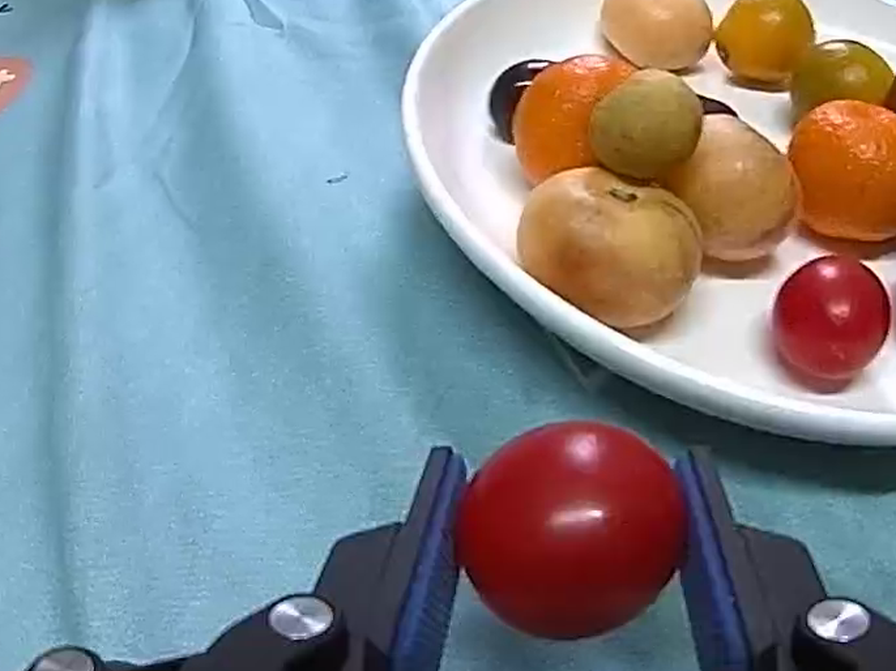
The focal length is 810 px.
> I need the width of the red tomato @ (568, 528). In centimetres, please. Digits only.
3.1
> Which one is farther, camera-wise: the white plate or the red tomato @ (568, 528)?
white plate
